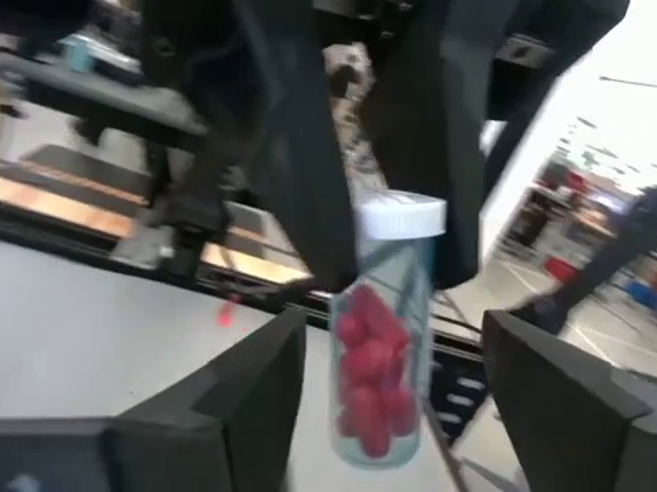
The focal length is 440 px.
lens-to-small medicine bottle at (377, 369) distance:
10.5 cm
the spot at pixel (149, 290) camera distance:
53.1 cm
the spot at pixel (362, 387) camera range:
10.6 cm
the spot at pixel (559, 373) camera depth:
7.0 cm
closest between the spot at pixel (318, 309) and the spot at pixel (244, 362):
the spot at pixel (244, 362)
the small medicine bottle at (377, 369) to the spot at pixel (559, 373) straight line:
4.4 cm
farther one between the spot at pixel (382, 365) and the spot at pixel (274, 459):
the spot at pixel (382, 365)
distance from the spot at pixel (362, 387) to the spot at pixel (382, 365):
0.7 cm
